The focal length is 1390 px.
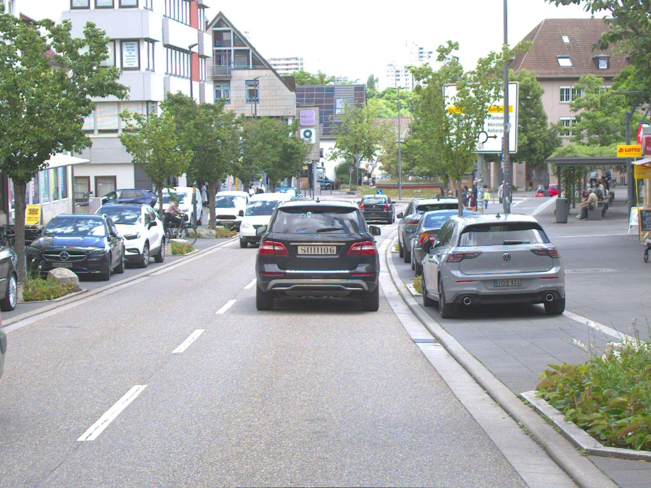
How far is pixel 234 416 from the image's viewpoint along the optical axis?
413 inches

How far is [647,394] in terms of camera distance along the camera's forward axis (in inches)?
376

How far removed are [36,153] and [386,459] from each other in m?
18.1

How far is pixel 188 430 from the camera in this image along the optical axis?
9740 millimetres

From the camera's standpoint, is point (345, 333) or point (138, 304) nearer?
point (345, 333)

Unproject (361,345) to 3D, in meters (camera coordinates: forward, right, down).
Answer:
(16.30, 0.43, 1.19)

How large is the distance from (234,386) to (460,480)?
444cm

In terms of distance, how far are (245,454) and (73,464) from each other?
1088 mm

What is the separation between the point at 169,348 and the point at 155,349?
0.74 ft

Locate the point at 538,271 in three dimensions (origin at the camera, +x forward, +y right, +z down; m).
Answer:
(19.14, 2.92, 0.37)

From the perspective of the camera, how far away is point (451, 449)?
9.14 meters

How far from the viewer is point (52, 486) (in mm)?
7773

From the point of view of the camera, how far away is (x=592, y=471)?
817 centimetres

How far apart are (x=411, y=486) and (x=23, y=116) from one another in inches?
760

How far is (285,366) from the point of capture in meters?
13.9

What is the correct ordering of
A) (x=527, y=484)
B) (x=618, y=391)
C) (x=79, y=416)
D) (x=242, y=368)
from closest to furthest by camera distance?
(x=527, y=484) → (x=618, y=391) → (x=79, y=416) → (x=242, y=368)

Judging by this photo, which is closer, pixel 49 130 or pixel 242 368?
pixel 242 368

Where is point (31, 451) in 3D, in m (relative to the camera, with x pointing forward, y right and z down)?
(9.11, -1.92, 1.35)

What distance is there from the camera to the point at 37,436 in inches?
375

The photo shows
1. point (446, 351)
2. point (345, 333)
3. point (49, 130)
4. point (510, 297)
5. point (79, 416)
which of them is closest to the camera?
point (79, 416)

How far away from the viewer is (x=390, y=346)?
16397mm

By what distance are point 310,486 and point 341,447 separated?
4.67 ft

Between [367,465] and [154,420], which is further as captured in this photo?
[154,420]
